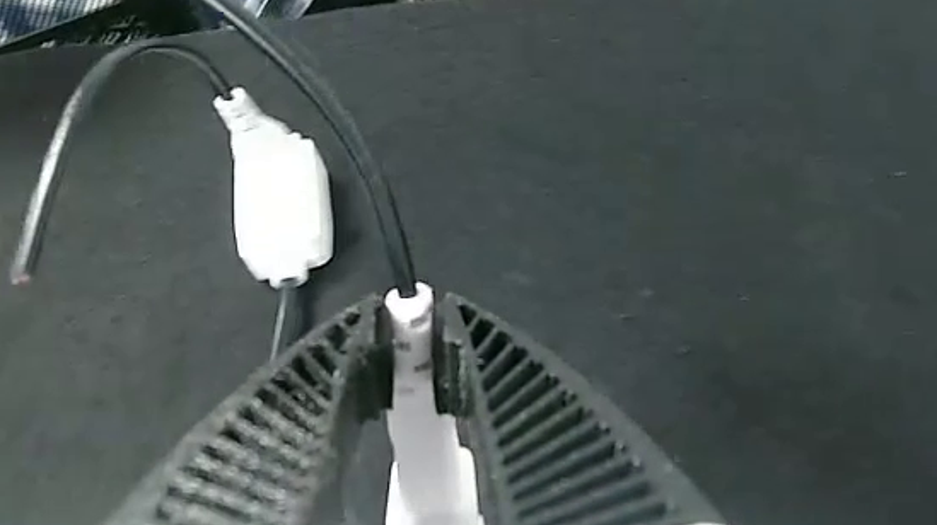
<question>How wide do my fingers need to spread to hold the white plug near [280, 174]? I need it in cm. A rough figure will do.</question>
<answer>3cm</answer>
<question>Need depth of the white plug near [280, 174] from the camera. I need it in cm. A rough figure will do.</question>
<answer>26cm</answer>
